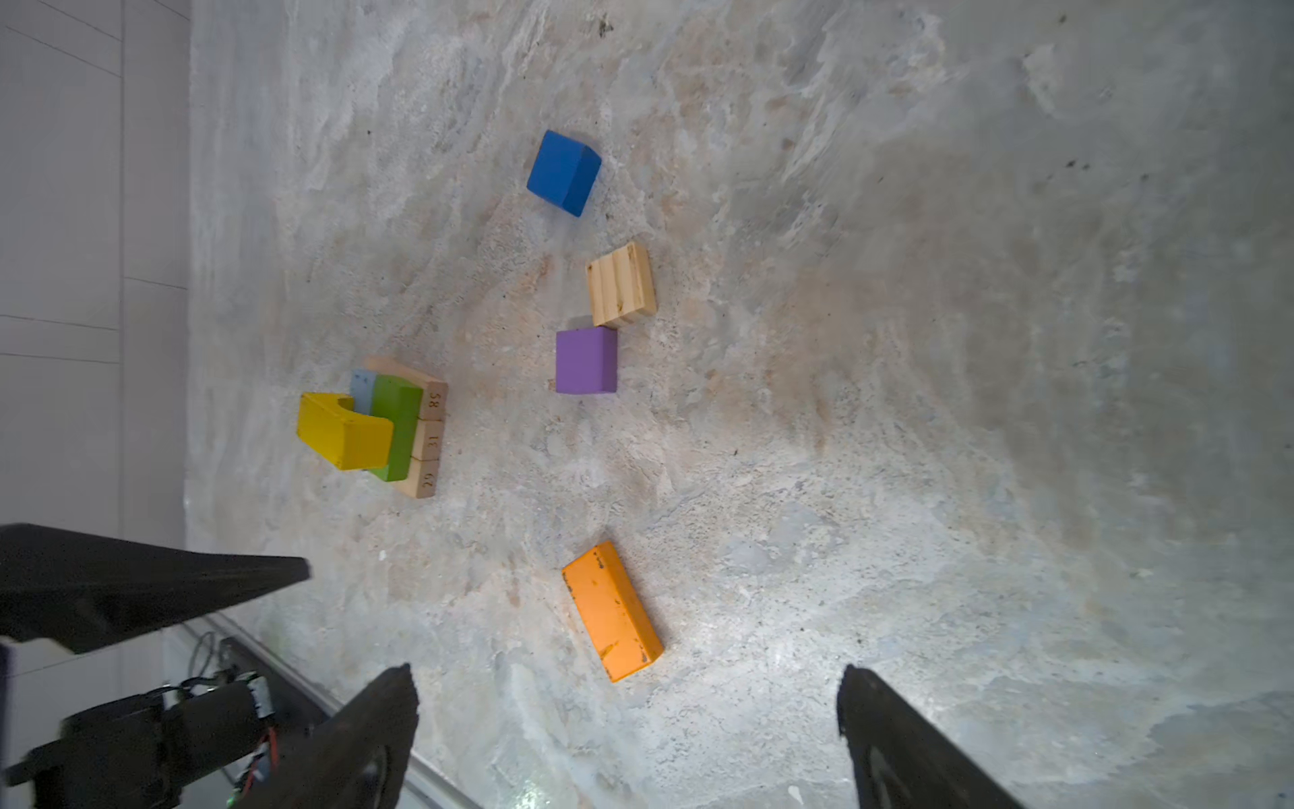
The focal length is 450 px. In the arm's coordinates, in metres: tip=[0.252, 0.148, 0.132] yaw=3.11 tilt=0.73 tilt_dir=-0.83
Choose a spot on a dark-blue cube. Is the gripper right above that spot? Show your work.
Dark-blue cube: pixel (568, 164)
Where the gripper would land: (765, 567)
Offset right in the picture ≈ -0.092 m
Offset up in the picture ≈ 0.185 m
Picture right, in the arm's axes = (cos(yaw), sin(yaw)) = (cos(3.11), sin(3.11)) = (-1.000, 0.032)
Picture up, in the arm's axes = (-sin(yaw), cos(yaw)) = (-0.032, -1.000)
Move = offset right · picture right + offset up · picture up = -0.092 · (-1.000, 0.032) + 0.185 · (-0.032, -1.000) = (0.086, -0.188) m
Target = tip + move = (0.252, 0.148) + (0.086, -0.188) = (0.338, -0.040) m
Length of the move = √(0.086² + (-0.188)²) = 0.207 m
Lined up (within 0.02 m)? 0.207 ≥ 0.02, so no
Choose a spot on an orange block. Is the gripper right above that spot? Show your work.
Orange block: pixel (608, 605)
Where the gripper would land: (765, 567)
Offset right in the picture ≈ -0.073 m
Offset up in the picture ≈ -0.023 m
Picture right, in the arm's axes = (cos(yaw), sin(yaw)) = (cos(3.11), sin(3.11)) = (-1.000, 0.032)
Picture up, in the arm's axes = (-sin(yaw), cos(yaw)) = (-0.032, -1.000)
Move = offset right · picture right + offset up · picture up = -0.073 · (-1.000, 0.032) + (-0.023) · (-0.032, -1.000) = (0.074, 0.021) m
Target = tip + move = (0.252, 0.148) + (0.074, 0.021) = (0.326, 0.169) m
Length of the move = √(0.074² + 0.021²) = 0.077 m
Lined up (within 0.02 m)? 0.077 ≥ 0.02, so no
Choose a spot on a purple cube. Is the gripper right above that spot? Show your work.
Purple cube: pixel (586, 346)
Where the gripper would land: (765, 567)
Offset right in the picture ≈ -0.083 m
Offset up in the picture ≈ 0.097 m
Picture right, in the arm's axes = (cos(yaw), sin(yaw)) = (cos(3.11), sin(3.11)) = (-1.000, 0.032)
Picture up, in the arm's axes = (-sin(yaw), cos(yaw)) = (-0.032, -1.000)
Move = offset right · picture right + offset up · picture up = -0.083 · (-1.000, 0.032) + 0.097 · (-0.032, -1.000) = (0.080, -0.100) m
Target = tip + move = (0.252, 0.148) + (0.080, -0.100) = (0.332, 0.048) m
Length of the move = √(0.080² + (-0.100)²) = 0.128 m
Lined up (within 0.02 m)? 0.128 ≥ 0.02, so no
